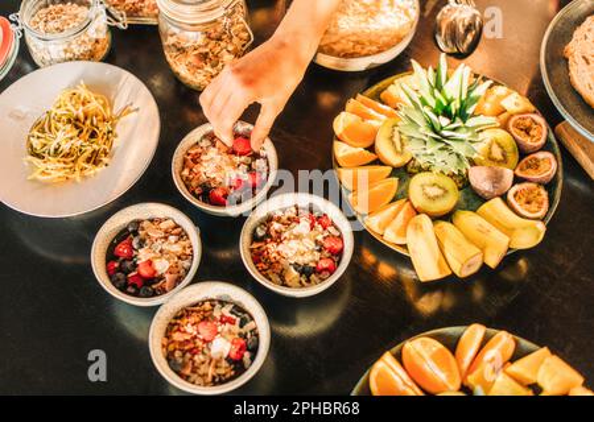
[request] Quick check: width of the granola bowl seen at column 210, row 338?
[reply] Approximately 130 millimeters
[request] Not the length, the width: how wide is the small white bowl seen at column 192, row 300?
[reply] Approximately 129 millimeters
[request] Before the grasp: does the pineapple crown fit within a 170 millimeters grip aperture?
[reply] Yes
